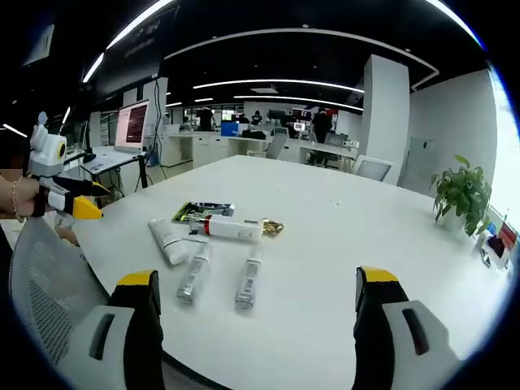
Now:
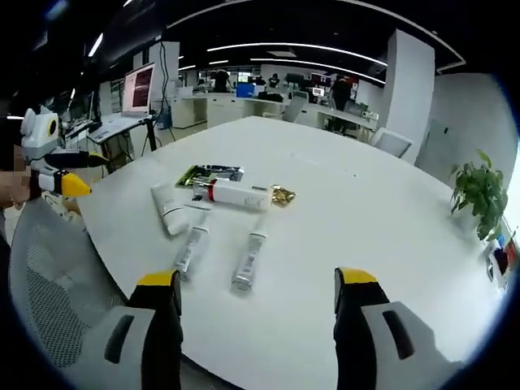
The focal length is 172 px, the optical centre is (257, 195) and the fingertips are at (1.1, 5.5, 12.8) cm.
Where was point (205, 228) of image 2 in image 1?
[205, 258]
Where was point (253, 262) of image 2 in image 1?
[253, 283]
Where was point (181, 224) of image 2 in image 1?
[181, 255]
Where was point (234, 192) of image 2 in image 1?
[228, 226]
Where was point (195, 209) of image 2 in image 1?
[193, 242]
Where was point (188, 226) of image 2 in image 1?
[188, 256]
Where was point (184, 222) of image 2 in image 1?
[184, 253]
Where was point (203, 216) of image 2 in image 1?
[201, 248]
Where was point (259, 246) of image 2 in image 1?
[256, 270]
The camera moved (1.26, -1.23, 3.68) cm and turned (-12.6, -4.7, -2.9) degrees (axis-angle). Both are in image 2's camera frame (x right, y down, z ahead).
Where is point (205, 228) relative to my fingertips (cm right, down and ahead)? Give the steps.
Match in image 1: (205, 258)
Lens distortion: too large to triangulate
Depth ≈ 26.1 cm
Right of the camera ≈ -8.3 cm
Down from the camera ≈ 5.2 cm
From the fingertips = (right, down, depth) − fingertips = (-8.3, 5.2, 26.1) − (1.1, 5.5, 12.8) = (-9.4, -0.3, 13.3) cm
Between the fingers? no
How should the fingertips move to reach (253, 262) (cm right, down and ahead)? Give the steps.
Match in image 1: (253, 283)
Lens distortion: too large to triangulate
Depth ≈ 21.9 cm
Right of the camera ≈ -0.5 cm
Down from the camera ≈ 8.9 cm
From the fingertips = (right, down, depth) − fingertips = (-0.5, 8.9, 21.9) − (1.1, 5.5, 12.8) = (-1.6, 3.4, 9.1) cm
Between the fingers? no
